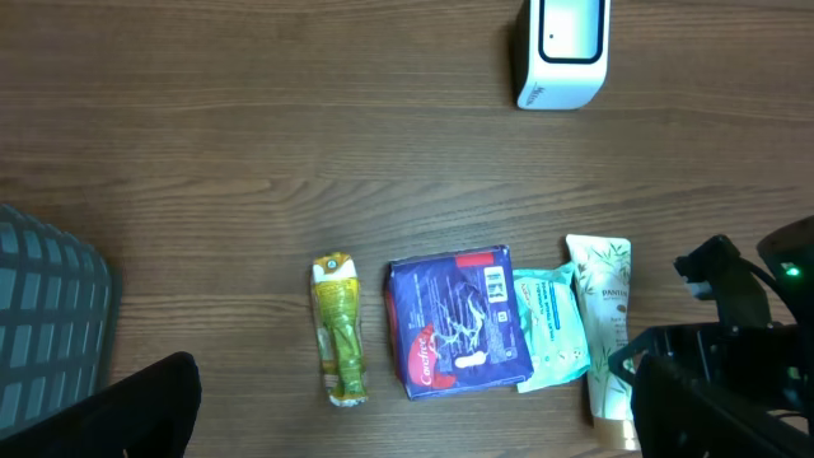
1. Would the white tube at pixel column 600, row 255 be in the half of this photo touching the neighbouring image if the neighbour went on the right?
yes
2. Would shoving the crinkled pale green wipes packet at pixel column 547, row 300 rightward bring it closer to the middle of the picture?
no
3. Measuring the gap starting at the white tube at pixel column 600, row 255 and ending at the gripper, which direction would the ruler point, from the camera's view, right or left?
left
